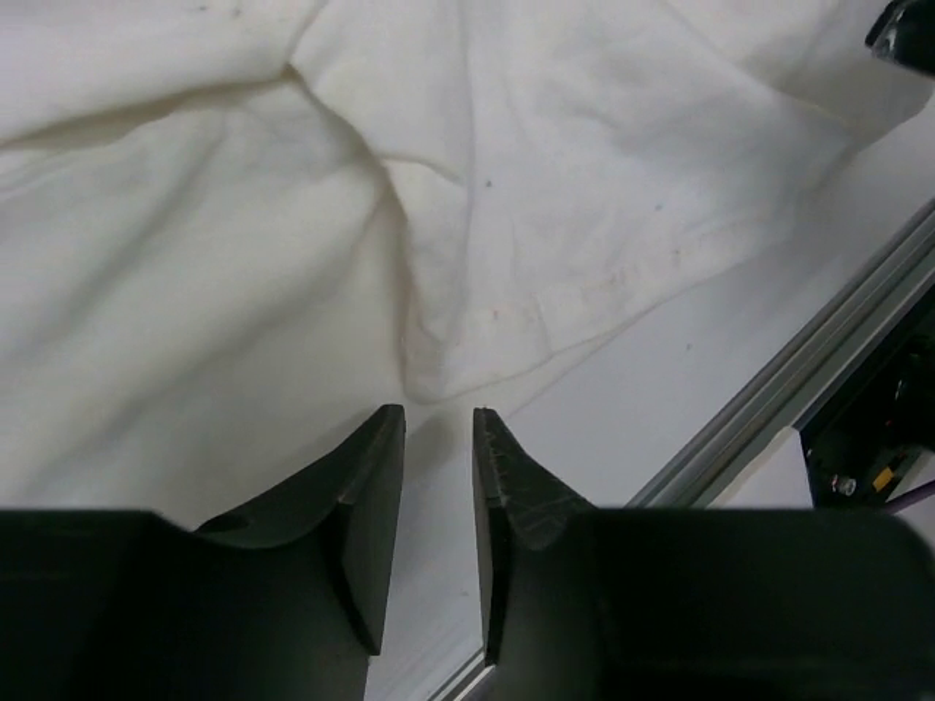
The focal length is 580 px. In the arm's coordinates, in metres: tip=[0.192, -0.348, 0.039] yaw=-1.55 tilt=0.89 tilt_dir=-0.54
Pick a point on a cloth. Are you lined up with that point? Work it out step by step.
Cloth: at (257, 190)
Spot straight below the gripper: (390, 399)
Error right in the image: about -0.036 m
Error up in the image: about 0.059 m
Image right, in the arm's axes = (cos(yaw), sin(yaw)) = (cos(-1.55), sin(-1.55)) = (0.021, -1.000)
Image up, in the arm's axes = (-sin(yaw), cos(yaw)) = (1.000, 0.021)
Move = error right * image right + error up * image up = -0.036 * (0.021, -1.000) + 0.059 * (1.000, 0.021) = (0.058, 0.037) m
Goal = tip + move = (0.192, -0.348) + (0.058, 0.037) = (0.250, -0.311) m
Length of the move = sqrt(0.058^2 + 0.037^2) = 0.069 m
Lined up (within 0.02 m)? 0.069 >= 0.02, so no
